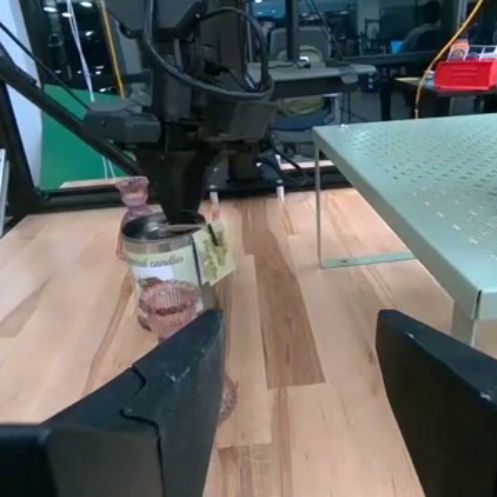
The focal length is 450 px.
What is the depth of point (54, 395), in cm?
34.0
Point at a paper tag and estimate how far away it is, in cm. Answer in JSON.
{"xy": [210, 240], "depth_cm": 39.6}
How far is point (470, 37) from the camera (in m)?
2.50
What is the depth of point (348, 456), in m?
0.27
